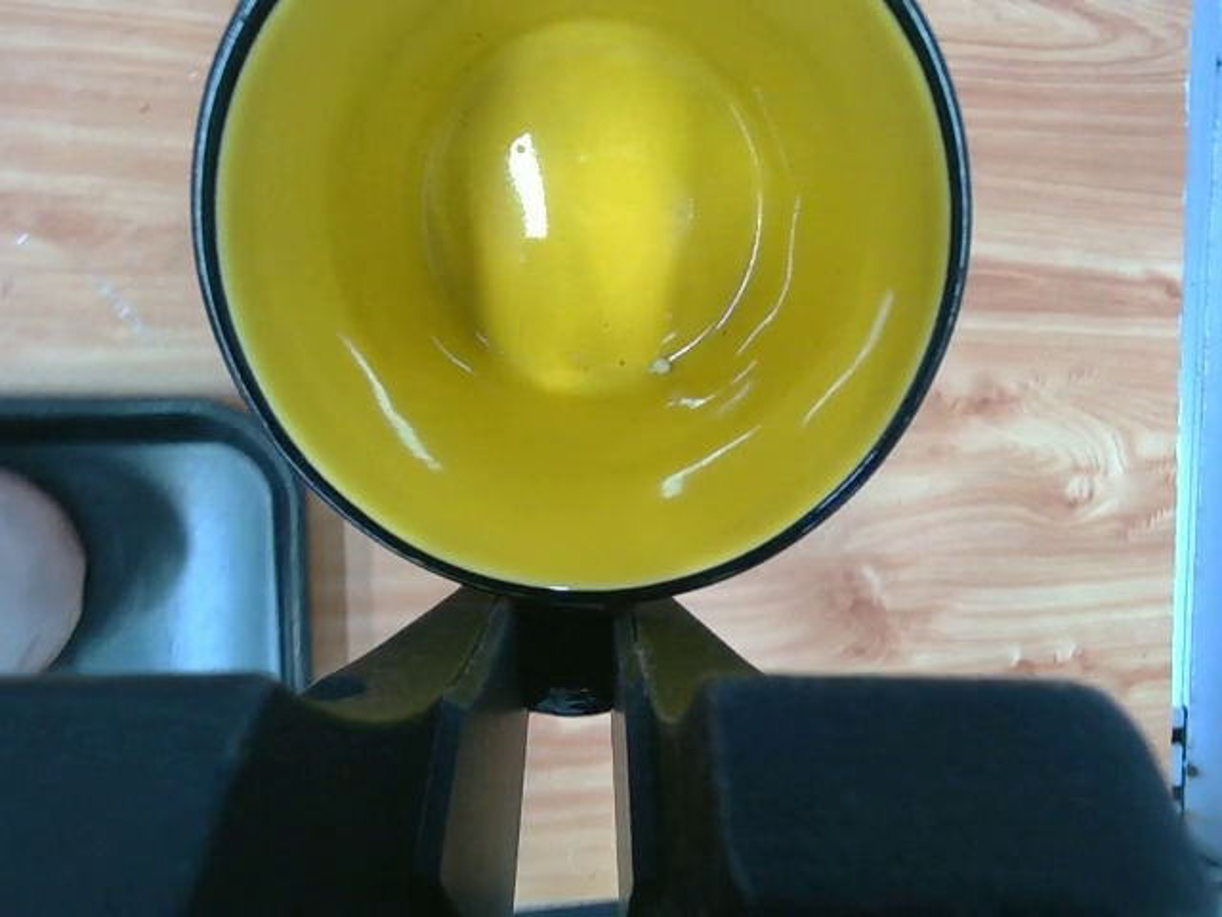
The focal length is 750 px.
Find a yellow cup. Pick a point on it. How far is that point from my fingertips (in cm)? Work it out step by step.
Where the fingertips would meet: at (573, 552), depth: about 14.9 cm
Yellow cup: at (583, 287), depth: about 11.8 cm
Ahead = object depth - fingertip depth = 11.8 - 14.9 = -3.1 cm
Right of the fingertips: about 0.3 cm
Down from the fingertips: about -4.6 cm
Straight-line distance = sqrt(ahead^2 + right^2 + down^2) = sqrt((-3.1)^2 + 0.3^2 + (-4.6)^2) = 5.6 cm
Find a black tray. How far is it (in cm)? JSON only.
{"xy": [176, 491], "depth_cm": 26.4}
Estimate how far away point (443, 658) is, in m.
0.084
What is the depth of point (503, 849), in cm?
8.9
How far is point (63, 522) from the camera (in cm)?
24.8
